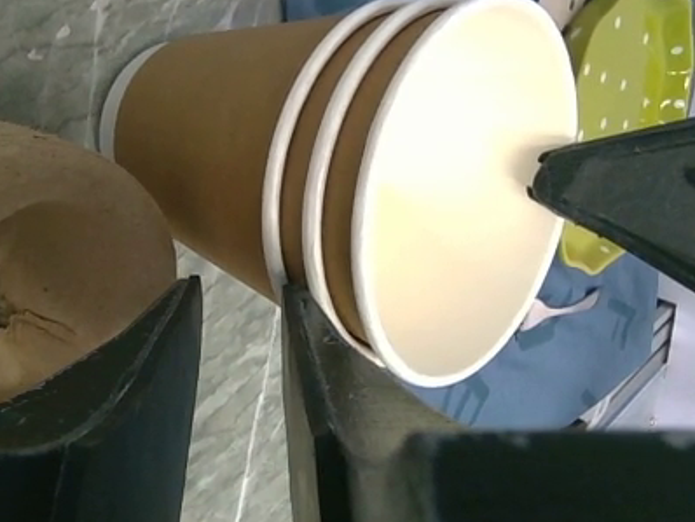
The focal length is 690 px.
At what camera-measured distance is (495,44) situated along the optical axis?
0.160 metres

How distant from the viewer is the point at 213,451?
296 mm

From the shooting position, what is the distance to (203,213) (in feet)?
0.551

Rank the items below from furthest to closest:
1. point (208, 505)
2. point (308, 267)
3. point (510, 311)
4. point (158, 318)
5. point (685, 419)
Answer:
1. point (685, 419)
2. point (208, 505)
3. point (510, 311)
4. point (308, 267)
5. point (158, 318)

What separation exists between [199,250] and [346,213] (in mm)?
70

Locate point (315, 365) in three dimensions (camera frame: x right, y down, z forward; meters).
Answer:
(-0.005, 0.015, 0.098)

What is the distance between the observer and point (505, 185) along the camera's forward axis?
188 mm

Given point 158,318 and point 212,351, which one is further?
point 212,351

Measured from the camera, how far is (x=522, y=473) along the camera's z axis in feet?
0.111

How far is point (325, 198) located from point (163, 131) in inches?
2.65

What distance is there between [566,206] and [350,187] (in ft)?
0.259

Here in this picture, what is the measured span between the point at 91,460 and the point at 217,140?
0.342 ft

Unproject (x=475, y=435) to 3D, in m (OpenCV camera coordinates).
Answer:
(0.006, 0.008, 0.035)

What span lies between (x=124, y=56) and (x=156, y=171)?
0.171 ft

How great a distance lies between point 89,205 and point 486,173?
103 millimetres

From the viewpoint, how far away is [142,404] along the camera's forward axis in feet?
0.289

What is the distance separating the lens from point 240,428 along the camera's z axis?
30.4 cm

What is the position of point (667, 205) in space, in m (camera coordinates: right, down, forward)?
(0.078, -0.014, 0.177)

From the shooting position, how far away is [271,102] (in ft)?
0.475

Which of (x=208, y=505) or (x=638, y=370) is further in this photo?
(x=638, y=370)

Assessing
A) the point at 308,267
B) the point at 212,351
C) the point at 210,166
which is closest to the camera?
the point at 308,267

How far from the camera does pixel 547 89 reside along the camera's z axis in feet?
0.569

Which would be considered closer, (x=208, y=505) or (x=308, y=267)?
(x=308, y=267)
